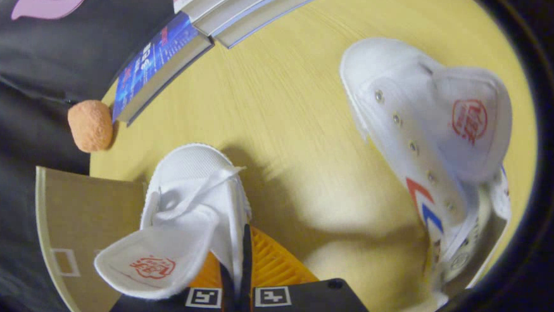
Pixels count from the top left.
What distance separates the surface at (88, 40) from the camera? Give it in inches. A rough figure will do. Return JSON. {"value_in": 14}
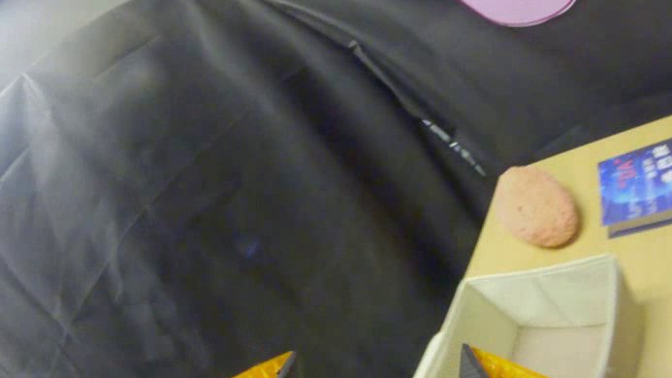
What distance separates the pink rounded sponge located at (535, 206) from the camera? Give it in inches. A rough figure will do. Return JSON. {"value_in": 17}
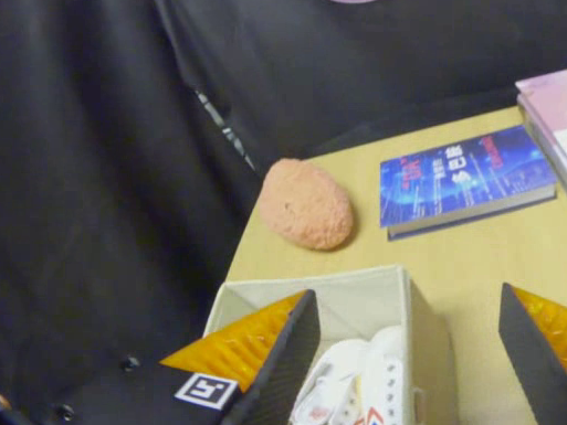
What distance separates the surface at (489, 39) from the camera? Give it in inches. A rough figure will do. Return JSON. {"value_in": 23}
